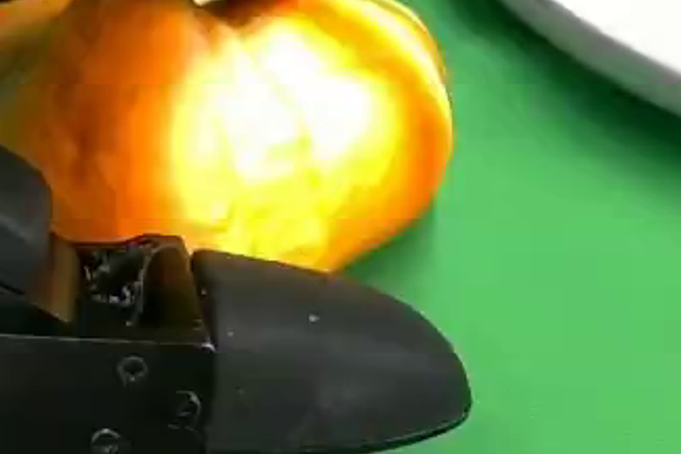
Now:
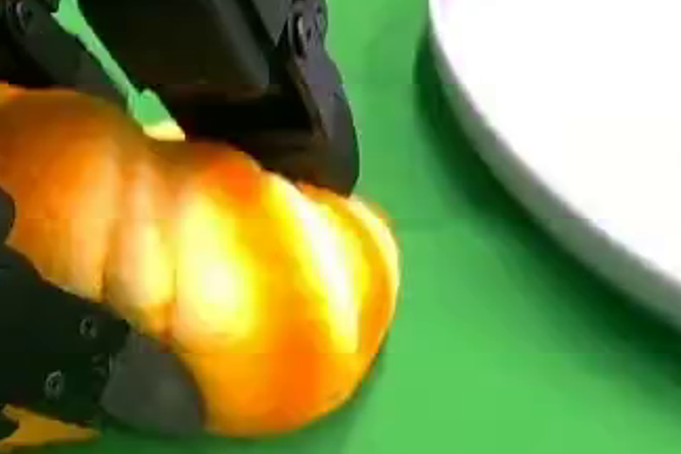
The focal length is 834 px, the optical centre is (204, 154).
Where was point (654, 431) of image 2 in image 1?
[622, 212]
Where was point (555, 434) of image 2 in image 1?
[539, 226]
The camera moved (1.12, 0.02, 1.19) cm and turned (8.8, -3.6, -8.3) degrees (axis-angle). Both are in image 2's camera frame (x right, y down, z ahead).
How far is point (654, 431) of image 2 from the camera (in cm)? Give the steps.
Same point in image 1: (622, 212)
Lens distortion: too large to triangulate
Depth: about 15.6 cm
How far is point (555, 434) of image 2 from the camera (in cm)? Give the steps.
Same point in image 1: (539, 226)
Lens distortion: small
Without the rotation = (539, 226) rotated by (-8.8, 3.6, 8.3) degrees = (588, 416)
Shift in x = 588 - 555 = 33 px
Pixels from centre = 588 - 204 = 384 px
Depth = (focal length * move right - pixels from centre * move ahead) / shift = (834 * 1.12 - 384 * 1.19) / 33 = (934.08 - 456.96) / 33 = 477.12 / 33 = 14.5 cm
